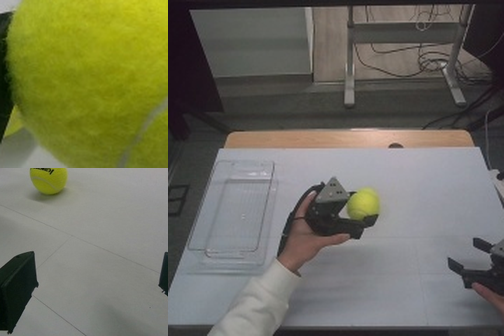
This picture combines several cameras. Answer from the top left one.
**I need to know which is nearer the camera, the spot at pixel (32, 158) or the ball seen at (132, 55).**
ball seen at (132, 55)

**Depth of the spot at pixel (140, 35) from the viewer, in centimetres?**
5.3

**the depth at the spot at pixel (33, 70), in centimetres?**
6.3

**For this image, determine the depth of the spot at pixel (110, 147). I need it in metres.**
0.061

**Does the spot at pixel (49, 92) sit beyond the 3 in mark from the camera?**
no

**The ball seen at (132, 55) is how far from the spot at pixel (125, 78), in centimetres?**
0.4

